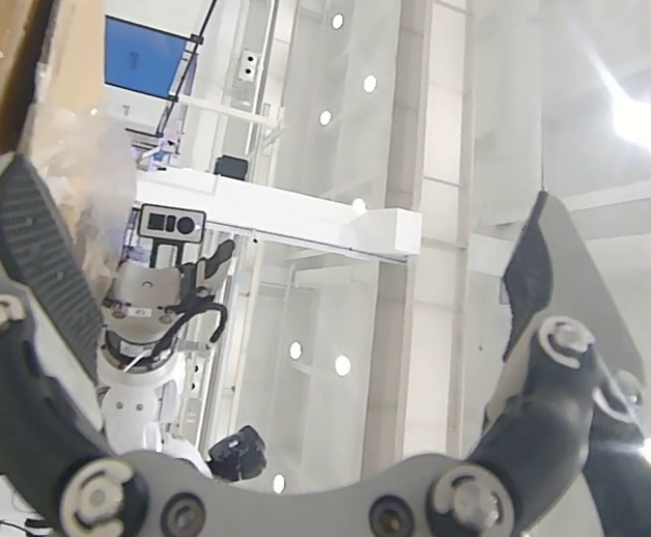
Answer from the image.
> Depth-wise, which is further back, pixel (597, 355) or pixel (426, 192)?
pixel (426, 192)
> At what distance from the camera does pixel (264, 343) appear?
~7.10 meters
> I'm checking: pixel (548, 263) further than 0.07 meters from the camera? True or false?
true
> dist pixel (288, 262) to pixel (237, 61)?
~2.94 meters
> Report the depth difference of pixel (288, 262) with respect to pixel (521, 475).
~7.06 meters
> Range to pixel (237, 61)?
~6.51 meters
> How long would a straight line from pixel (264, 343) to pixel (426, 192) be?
~3.10 meters
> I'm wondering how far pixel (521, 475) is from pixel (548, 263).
~0.05 meters
